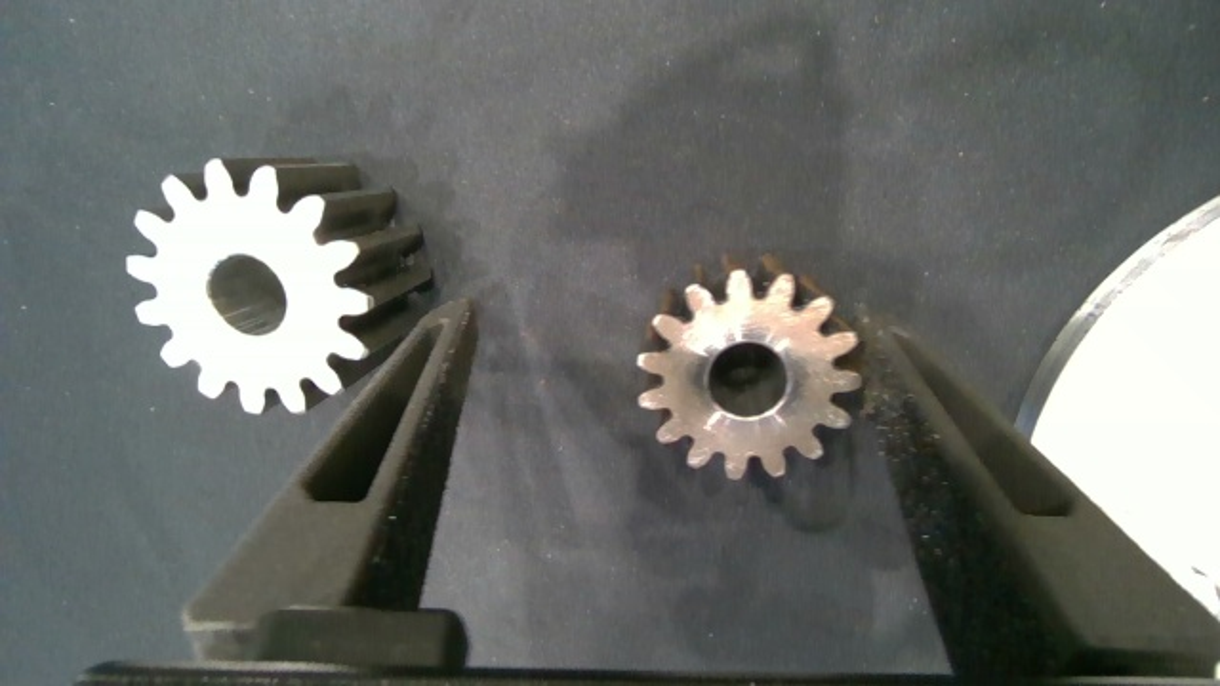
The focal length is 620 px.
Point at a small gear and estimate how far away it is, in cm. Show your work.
Pixel: (286, 269)
Edge pixels: (278, 161), (278, 397)
Span in the image = 397 - 161 = 236 px
Physical span ~ 4.7 cm
Distance from the camera = focal length * physical span / span in the image = 620 * 4.7 / 236 = 12.3 cm
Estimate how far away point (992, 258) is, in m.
0.131
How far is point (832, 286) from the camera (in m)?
0.136
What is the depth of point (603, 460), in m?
0.155
